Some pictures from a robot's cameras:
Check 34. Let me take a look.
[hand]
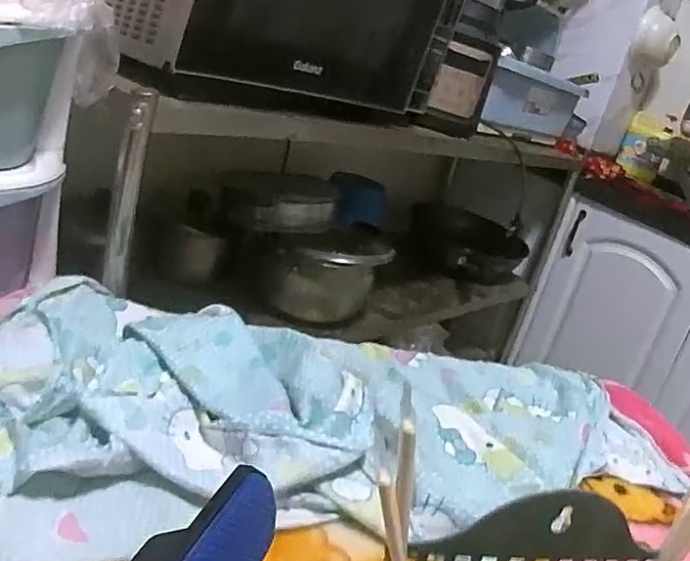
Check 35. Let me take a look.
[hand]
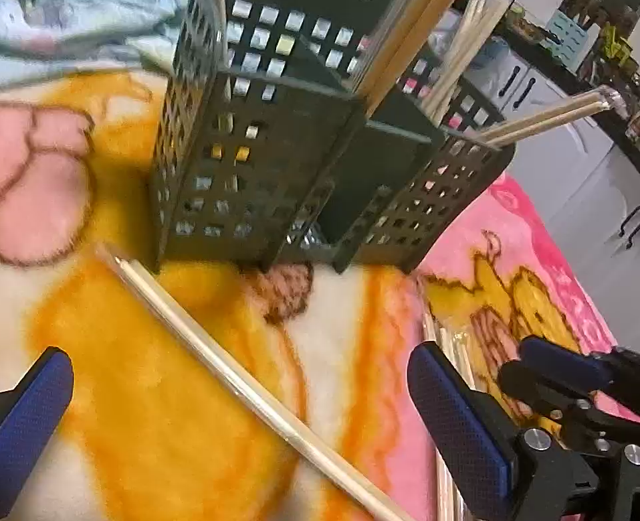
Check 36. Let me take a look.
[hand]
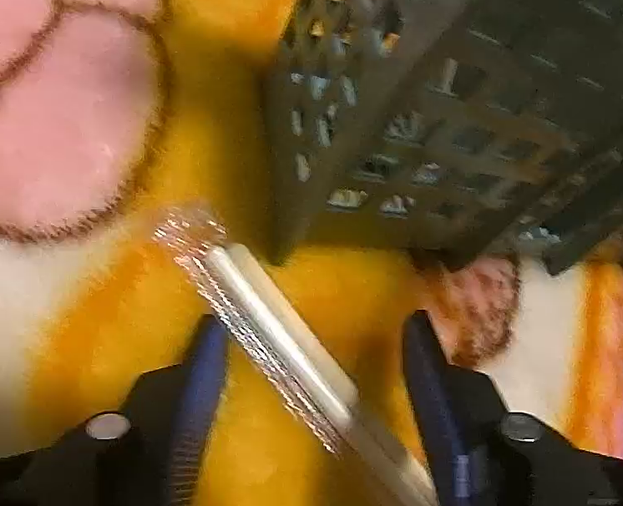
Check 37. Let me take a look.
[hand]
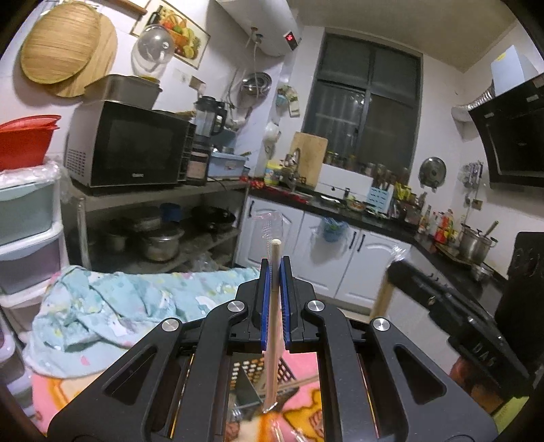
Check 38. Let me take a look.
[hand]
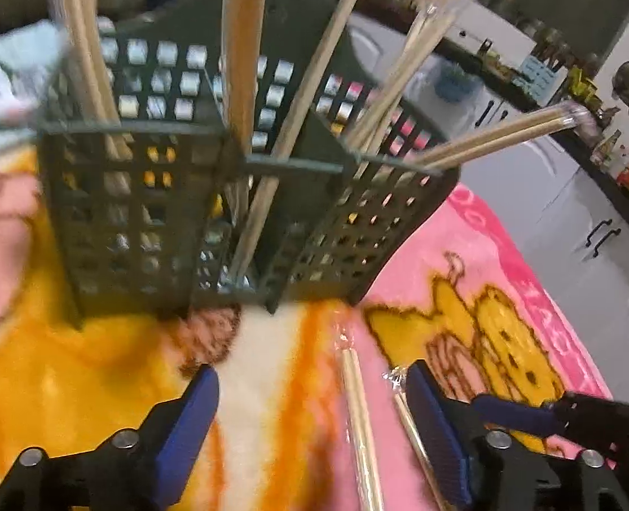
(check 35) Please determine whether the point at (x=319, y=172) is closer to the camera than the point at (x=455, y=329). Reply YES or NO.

YES.

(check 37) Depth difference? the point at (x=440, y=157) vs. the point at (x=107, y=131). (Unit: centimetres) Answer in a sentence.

Depth difference is 103.5 cm.

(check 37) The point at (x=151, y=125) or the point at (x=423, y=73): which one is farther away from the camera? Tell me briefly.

The point at (x=423, y=73), by depth.

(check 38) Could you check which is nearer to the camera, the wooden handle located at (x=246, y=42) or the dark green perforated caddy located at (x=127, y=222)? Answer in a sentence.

That's the wooden handle.

